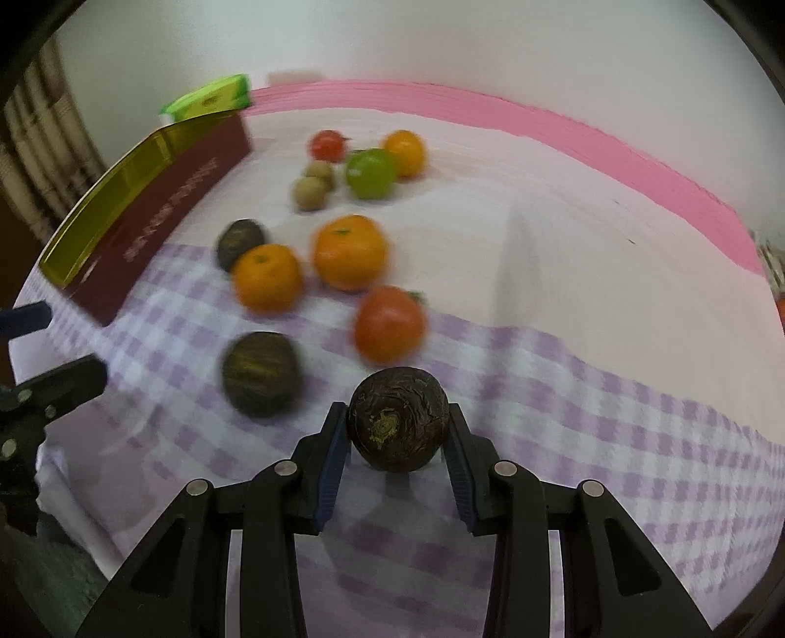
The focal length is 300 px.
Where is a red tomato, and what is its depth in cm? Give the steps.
Pixel: (390, 324)
Edge pixels: (375, 365), (403, 290)
Apparent size = √((403 − 375)² + (365 − 290)²) = 80 px
Physical size ≈ 3.4 cm
Distance from the camera = focal length × physical size ÷ apparent size = 300 × 3.4 ÷ 80 = 12.8 cm
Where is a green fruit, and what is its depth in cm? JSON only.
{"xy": [371, 172], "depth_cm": 17.6}
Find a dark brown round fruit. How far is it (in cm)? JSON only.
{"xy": [398, 425], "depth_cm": 10.1}
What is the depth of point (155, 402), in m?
0.129
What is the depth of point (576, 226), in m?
0.187
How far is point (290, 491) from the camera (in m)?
0.070
